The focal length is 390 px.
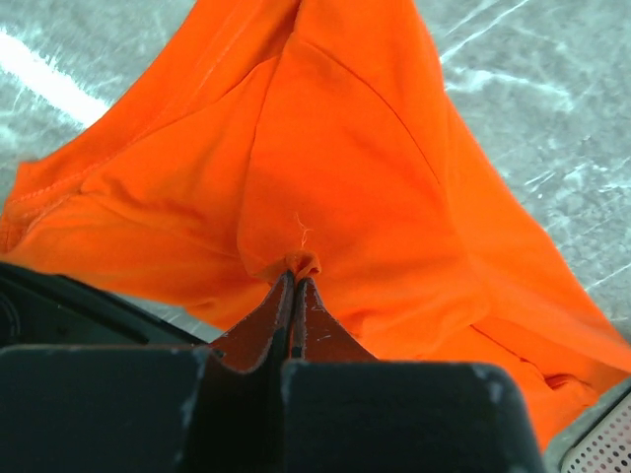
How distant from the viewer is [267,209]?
224 millimetres

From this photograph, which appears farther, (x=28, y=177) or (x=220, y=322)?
(x=220, y=322)

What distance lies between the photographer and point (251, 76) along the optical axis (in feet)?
0.675

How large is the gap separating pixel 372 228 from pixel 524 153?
0.147m

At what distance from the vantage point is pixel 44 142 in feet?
0.643

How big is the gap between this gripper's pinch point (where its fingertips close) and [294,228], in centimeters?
8.1

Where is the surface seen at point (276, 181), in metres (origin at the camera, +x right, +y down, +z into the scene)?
(-0.022, -0.033, 0.222)

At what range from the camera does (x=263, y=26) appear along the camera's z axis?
0.197 m

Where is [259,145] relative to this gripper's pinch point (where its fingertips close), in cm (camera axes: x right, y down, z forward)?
(-2.5, -7.1, 6.9)

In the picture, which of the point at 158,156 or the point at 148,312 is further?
the point at 148,312

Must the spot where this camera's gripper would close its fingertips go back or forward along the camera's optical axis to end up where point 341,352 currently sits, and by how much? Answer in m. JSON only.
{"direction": "back", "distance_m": 0.115}

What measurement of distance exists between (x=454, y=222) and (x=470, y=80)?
9.5cm

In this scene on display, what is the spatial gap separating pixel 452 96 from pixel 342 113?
3.38 inches

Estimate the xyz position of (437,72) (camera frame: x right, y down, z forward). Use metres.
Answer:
(0.072, -0.097, 0.223)

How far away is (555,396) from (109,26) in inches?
20.67

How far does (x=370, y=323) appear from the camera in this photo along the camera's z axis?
0.795ft

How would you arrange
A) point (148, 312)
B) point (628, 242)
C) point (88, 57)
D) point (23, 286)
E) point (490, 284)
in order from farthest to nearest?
point (628, 242) → point (490, 284) → point (148, 312) → point (23, 286) → point (88, 57)

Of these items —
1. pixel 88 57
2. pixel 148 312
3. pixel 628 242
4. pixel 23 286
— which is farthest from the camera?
pixel 628 242

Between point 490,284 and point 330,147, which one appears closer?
point 330,147

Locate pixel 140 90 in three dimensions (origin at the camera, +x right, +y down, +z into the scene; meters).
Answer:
(-0.089, -0.076, 0.196)

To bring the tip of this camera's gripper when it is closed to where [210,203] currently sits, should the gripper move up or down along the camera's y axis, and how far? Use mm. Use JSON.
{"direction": "up", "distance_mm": 38}

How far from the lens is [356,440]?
2.9cm

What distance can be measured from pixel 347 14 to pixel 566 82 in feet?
0.603

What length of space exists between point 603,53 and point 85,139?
349mm

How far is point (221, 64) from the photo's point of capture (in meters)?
0.198

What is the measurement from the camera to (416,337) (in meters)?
0.271

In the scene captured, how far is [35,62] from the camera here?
0.596ft
